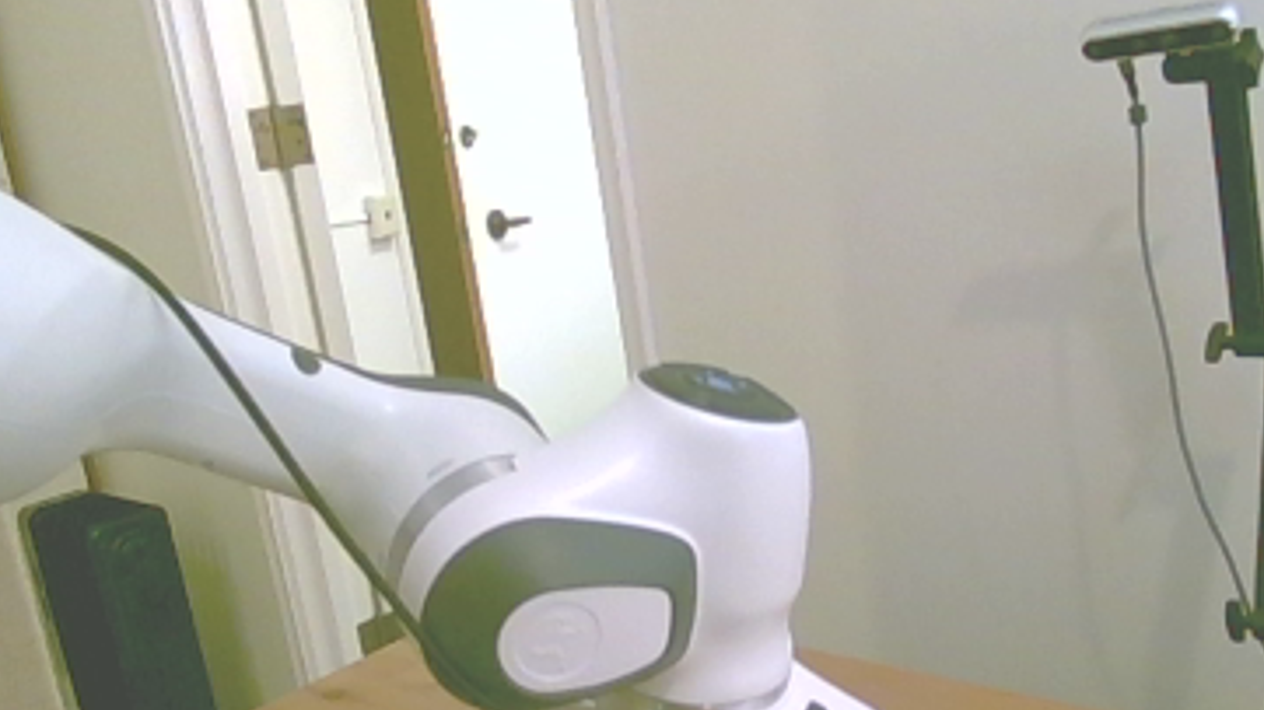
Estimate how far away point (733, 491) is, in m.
0.537
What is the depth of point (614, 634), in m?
0.516
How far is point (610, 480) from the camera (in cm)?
52.2
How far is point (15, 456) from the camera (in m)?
0.414
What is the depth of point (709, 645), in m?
0.562
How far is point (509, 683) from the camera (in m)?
0.507
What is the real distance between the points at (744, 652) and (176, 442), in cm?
24.2
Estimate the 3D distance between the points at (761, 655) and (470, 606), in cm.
13.7
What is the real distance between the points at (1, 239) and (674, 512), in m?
0.249
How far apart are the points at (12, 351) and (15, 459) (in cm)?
3.9
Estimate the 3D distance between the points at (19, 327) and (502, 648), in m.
0.196
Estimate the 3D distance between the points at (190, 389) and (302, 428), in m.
0.051
